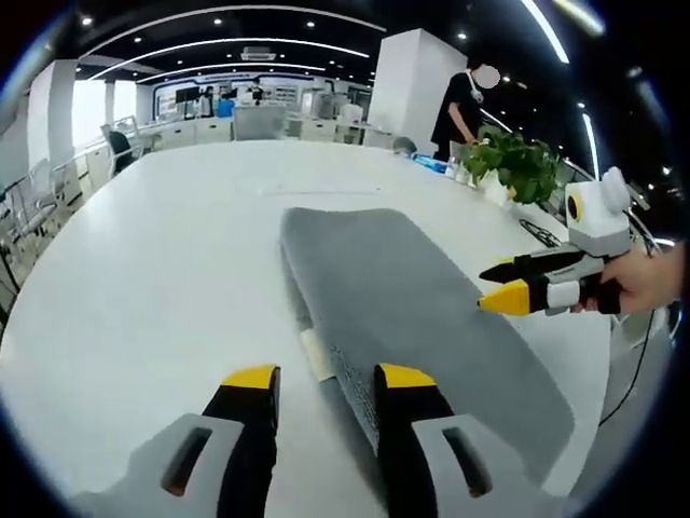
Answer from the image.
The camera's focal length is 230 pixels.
**From the camera, how far is the potted plant @ (515, 162)?
A: 11.3 centimeters
B: 105.2 centimeters
C: 23.8 centimeters
D: 50.0 centimeters**
D

**The grey towel @ (405, 290) — depth?
A: 18.0 centimeters
B: 12.3 centimeters
C: 38.4 centimeters
D: 26.3 centimeters**
A

**Which of the spot at pixel (423, 251) and the spot at pixel (316, 186) is the camera farther from?
A: the spot at pixel (316, 186)
B: the spot at pixel (423, 251)**
A

**What's the camera depth reading for the white table @ (151, 271)?
A: 153.2 centimeters
B: 36.5 centimeters
C: 74.8 centimeters
D: 17.8 centimeters**
D

**How far off is the spot at pixel (305, 226) from whoever took this picture?
A: 11.0 centimeters
B: 22.7 centimeters**
B

**how far is it the white table @ (151, 271) to the grey towel @ (405, 290)
A: 35.4 centimeters
B: 24.8 centimeters**
B

**Which is nearest the camera out of the spot at pixel (430, 273) and the spot at pixel (441, 87)?
A: the spot at pixel (441, 87)
B: the spot at pixel (430, 273)**
B

